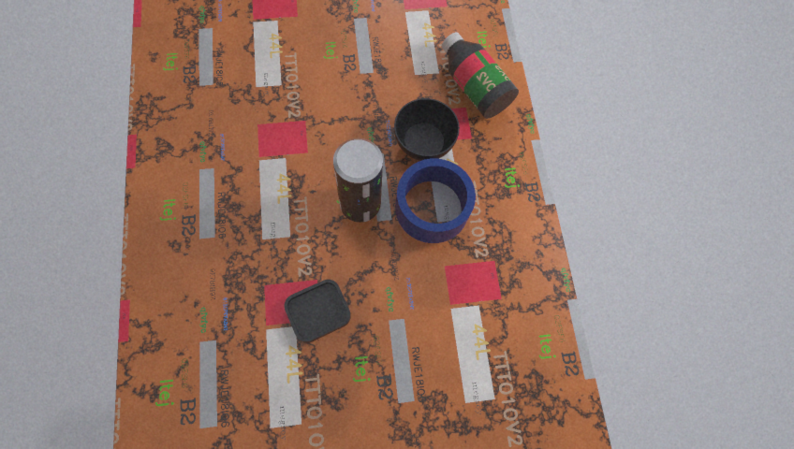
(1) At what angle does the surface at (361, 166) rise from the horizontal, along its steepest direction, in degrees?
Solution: 0 deg
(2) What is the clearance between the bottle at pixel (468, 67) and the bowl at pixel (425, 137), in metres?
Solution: 0.042 m
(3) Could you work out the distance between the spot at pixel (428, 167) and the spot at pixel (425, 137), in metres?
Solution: 0.071 m
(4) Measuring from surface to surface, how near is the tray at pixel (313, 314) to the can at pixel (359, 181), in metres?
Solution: 0.082 m
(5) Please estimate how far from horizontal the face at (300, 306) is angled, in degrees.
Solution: 0 deg
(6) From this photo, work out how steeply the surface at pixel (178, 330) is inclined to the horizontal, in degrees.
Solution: 0 deg
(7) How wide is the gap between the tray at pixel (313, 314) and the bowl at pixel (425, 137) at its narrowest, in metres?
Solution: 0.186 m
